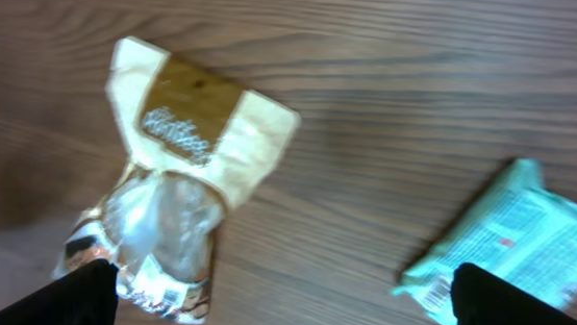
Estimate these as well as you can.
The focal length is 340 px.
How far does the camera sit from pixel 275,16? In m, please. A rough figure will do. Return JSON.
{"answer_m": 0.24}
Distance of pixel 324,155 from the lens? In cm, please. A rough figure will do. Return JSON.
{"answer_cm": 25}
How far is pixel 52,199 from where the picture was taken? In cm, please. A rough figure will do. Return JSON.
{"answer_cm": 36}
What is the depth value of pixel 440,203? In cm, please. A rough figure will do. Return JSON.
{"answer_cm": 23}
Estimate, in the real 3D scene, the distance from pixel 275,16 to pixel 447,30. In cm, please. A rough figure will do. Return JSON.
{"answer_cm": 12}
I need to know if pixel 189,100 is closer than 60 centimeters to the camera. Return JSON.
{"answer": true}
